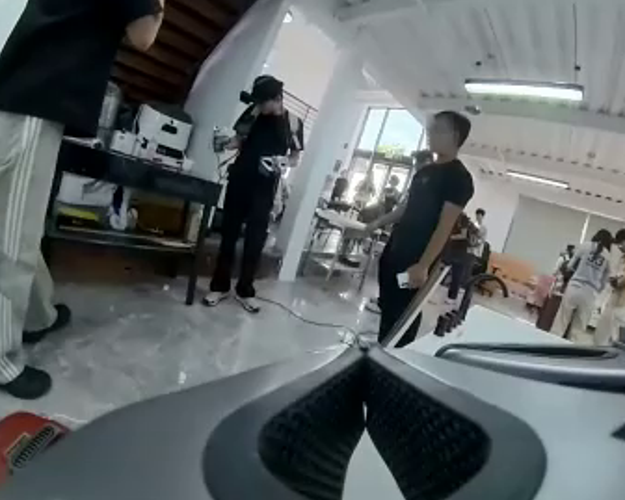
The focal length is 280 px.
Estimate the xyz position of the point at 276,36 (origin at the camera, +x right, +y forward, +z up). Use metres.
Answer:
(-0.395, 2.142, 1.914)

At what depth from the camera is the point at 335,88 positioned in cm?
260.3

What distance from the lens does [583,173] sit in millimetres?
3114

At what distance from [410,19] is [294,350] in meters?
2.97

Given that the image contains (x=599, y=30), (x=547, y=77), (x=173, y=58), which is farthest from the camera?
(x=173, y=58)

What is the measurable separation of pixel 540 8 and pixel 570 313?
9.056ft

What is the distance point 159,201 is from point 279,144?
1.04m

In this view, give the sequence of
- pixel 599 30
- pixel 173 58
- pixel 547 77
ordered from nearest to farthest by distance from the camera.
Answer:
pixel 599 30 < pixel 547 77 < pixel 173 58

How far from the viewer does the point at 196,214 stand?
2029 mm

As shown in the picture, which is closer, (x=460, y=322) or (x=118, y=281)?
(x=460, y=322)

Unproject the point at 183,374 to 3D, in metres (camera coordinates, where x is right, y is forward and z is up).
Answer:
(-0.605, 1.256, -0.582)

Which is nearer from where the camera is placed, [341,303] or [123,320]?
[123,320]

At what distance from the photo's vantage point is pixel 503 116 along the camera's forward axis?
2720mm

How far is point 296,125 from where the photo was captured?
1819mm

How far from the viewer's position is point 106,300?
1557 mm

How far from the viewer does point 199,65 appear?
295.1cm

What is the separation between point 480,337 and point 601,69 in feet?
8.62

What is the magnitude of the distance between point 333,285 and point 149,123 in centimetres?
256.6

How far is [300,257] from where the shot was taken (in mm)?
3262

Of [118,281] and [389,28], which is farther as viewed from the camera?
[389,28]

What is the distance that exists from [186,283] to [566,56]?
12.378ft

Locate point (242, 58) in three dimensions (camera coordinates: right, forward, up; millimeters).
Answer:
(-723, 2317, 1784)

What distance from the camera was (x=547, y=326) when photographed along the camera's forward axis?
2401 mm
